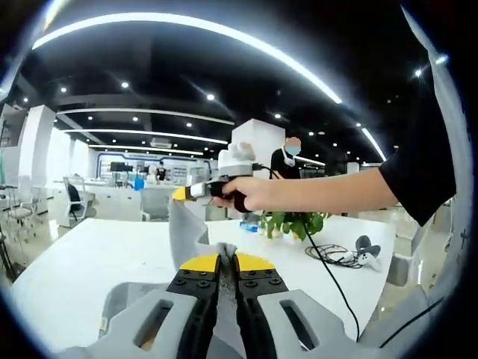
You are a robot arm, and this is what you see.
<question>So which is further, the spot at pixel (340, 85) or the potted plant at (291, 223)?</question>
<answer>The spot at pixel (340, 85).</answer>
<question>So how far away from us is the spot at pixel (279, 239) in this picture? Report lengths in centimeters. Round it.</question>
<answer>86 centimeters.</answer>
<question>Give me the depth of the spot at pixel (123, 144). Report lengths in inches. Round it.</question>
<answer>194 inches.</answer>
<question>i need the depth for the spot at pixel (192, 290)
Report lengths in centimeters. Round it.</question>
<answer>6 centimeters.</answer>
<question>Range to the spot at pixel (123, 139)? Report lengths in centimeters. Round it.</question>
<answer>490 centimeters.</answer>
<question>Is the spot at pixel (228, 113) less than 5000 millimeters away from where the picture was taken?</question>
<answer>Yes.</answer>
